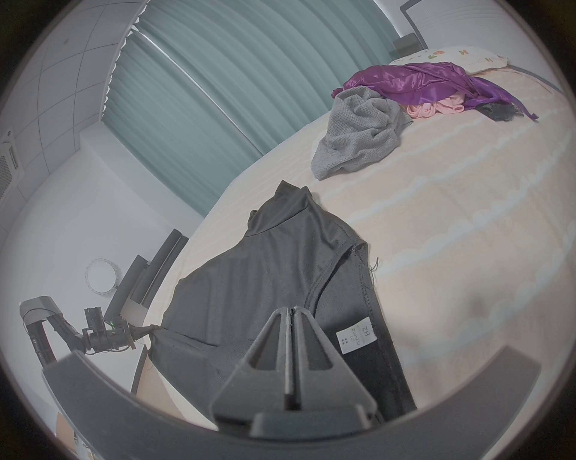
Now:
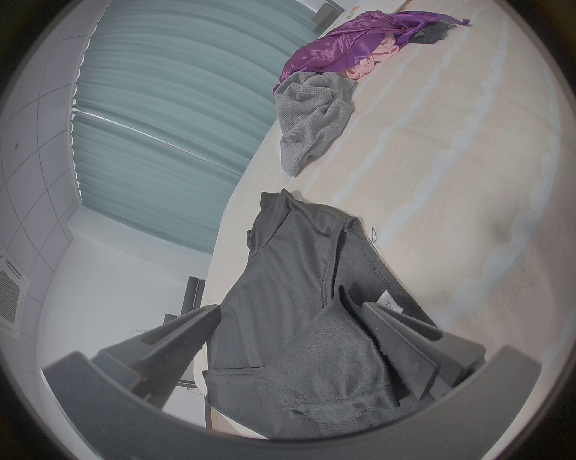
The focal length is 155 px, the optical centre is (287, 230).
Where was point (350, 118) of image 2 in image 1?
[393, 151]
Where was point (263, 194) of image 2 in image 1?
[282, 182]
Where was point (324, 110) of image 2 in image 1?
[374, 134]
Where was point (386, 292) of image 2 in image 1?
[368, 318]
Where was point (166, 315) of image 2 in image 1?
[138, 257]
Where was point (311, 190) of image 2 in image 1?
[331, 199]
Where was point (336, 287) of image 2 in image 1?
[322, 296]
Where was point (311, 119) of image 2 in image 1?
[360, 136]
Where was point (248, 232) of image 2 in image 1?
[253, 211]
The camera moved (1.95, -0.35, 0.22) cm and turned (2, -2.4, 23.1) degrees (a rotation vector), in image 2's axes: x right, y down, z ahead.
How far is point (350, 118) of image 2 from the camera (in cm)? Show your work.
Match in image 1: (393, 151)
Lens distortion: too large to triangulate
Estimated depth ≈ 21.3 cm
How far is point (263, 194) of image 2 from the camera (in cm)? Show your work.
Match in image 1: (282, 182)
Lens distortion: small
Without the rotation = (282, 182) rotated by (-2, 2.4, -23.1) degrees = (271, 192)
Disparity in x = 271 - 263 = 8 px, too small to triangulate
Estimated depth ≈ 34.2 cm
